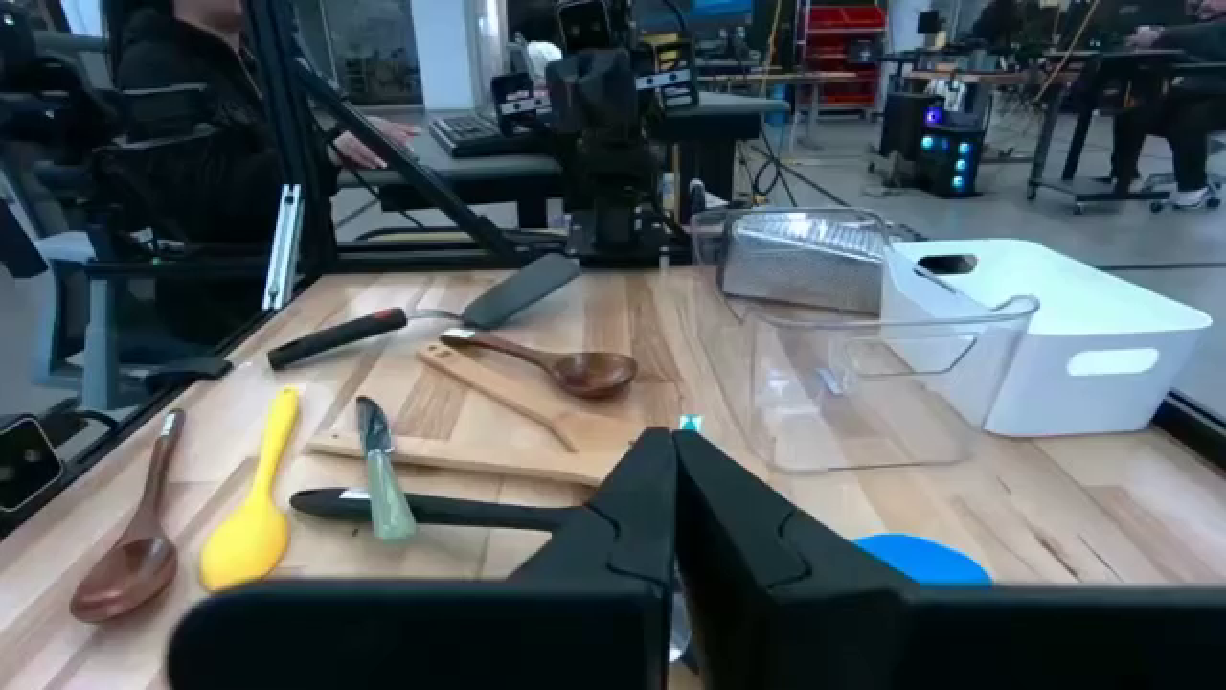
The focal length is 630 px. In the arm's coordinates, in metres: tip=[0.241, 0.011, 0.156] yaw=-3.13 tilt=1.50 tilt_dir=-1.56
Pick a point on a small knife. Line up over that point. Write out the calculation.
Small knife: at (393, 520)
Where the gripper would land: below the picture
Gap right in the picture ≈ -0.122 m
Gap up in the picture ≈ 0.154 m
Picture right, in the arm's axes = (cos(yaw), sin(yaw)) = (cos(-3.13), sin(-3.13)) = (-1.000, -0.012)
Picture up, in the arm's axes = (-sin(yaw), cos(yaw)) = (0.012, -1.000)
Move = gap right * picture right + gap up * picture up = -0.122 * (-1.000, -0.012) + 0.154 * (0.012, -1.000) = (0.124, -0.153) m
Target = tip + move = (0.241, 0.011) + (0.124, -0.153) = (0.365, -0.142) m
Length of the move = sqrt(0.124^2 + (-0.153)^2) = 0.197 m
Lined up before the move (within 0.02 m)? 0.197 >= 0.02, so no
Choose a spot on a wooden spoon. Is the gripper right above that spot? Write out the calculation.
Wooden spoon: at (135, 572)
Where the gripper would land: below the picture
Gap right in the picture ≈ -0.255 m
Gap up in the picture ≈ 0.145 m
Picture right, in the arm's axes = (cos(yaw), sin(yaw)) = (cos(-3.13), sin(-3.13)) = (-1.000, -0.012)
Picture up, in the arm's axes = (-sin(yaw), cos(yaw)) = (0.012, -1.000)
Move = gap right * picture right + gap up * picture up = -0.255 * (-1.000, -0.012) + 0.145 * (0.012, -1.000) = (0.257, -0.142) m
Target = tip + move = (0.241, 0.011) + (0.257, -0.142) = (0.498, -0.131) m
Length of the move = sqrt(0.257^2 + (-0.142)^2) = 0.294 m
Lined up (within 0.02 m)? 0.294 >= 0.02, so no
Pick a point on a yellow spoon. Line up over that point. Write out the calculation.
Yellow spoon: at (249, 539)
Where the gripper would land: below the picture
Gap right in the picture ≈ -0.210 m
Gap up in the picture ≈ 0.170 m
Picture right, in the arm's axes = (cos(yaw), sin(yaw)) = (cos(-3.13), sin(-3.13)) = (-1.000, -0.012)
Picture up, in the arm's axes = (-sin(yaw), cos(yaw)) = (0.012, -1.000)
Move = gap right * picture right + gap up * picture up = -0.210 * (-1.000, -0.012) + 0.170 * (0.012, -1.000) = (0.212, -0.167) m
Target = tip + move = (0.241, 0.011) + (0.212, -0.167) = (0.453, -0.156) m
Length of the move = sqrt(0.212^2 + (-0.167)^2) = 0.270 m
Lined up before the move (within 0.02 m)? 0.270 >= 0.02, so no
